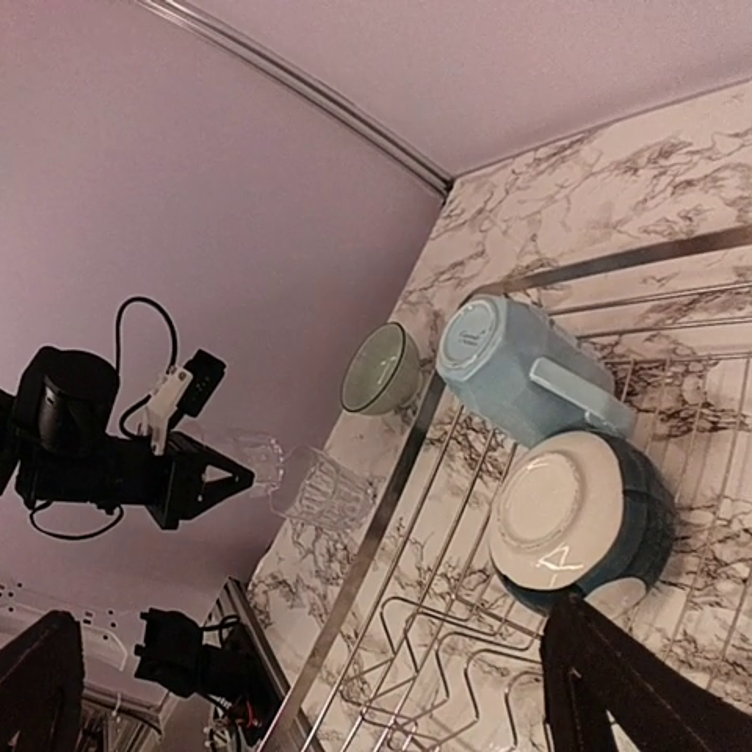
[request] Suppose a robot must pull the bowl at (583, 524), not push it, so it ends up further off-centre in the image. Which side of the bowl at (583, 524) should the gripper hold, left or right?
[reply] right
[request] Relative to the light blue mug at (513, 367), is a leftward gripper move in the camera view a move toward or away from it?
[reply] away from
